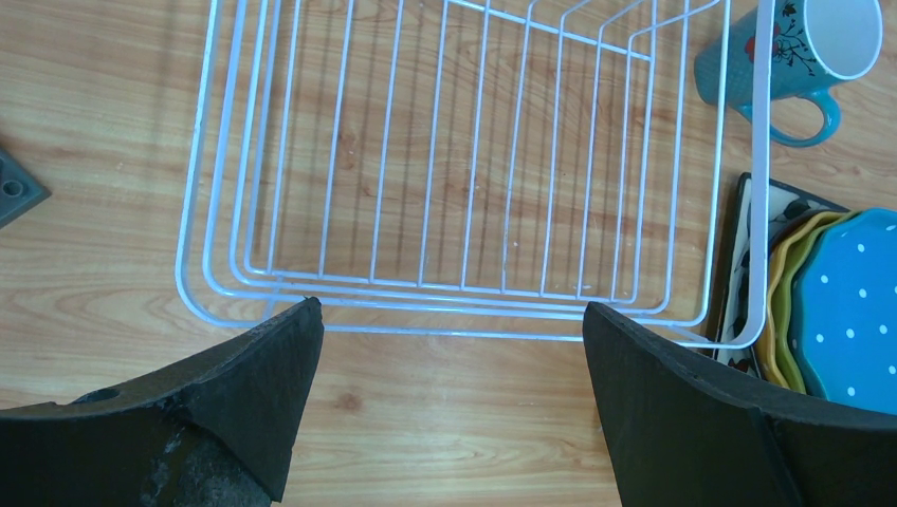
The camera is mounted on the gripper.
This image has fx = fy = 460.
lateral correction for the blue-grey mug:
Right
the yellow plate at (826, 217) L/R of the gripper:
Right
the blue-dotted plate at (842, 333) left or right of hand:
Right
remaining fingertip advance to the blue-dotted plate at (842, 333):
10.1 cm
fingertip plane to the blue-grey mug:
26.9 cm
